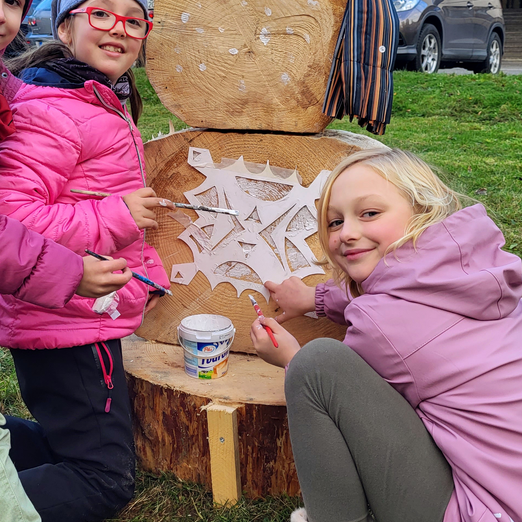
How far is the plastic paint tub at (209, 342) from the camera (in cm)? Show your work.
Edges: (206, 313), (206, 379)
Real span ≈ 18.3 cm
Span in the image = 379 - 313 = 66 px
Focal length ≈ 790 px
Depth = focal length × real span / span in the image = 790 × 18.3 / 66 = 219.0 cm
